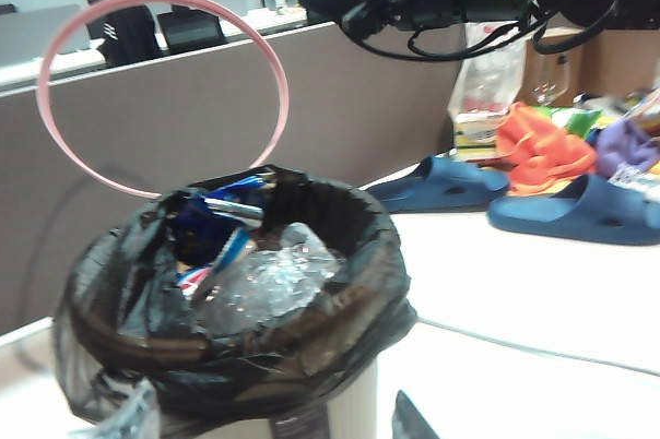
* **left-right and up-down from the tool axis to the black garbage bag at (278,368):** 1.5 cm to the left, 12.7 cm down.
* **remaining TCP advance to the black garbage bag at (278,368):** 13.1 cm.
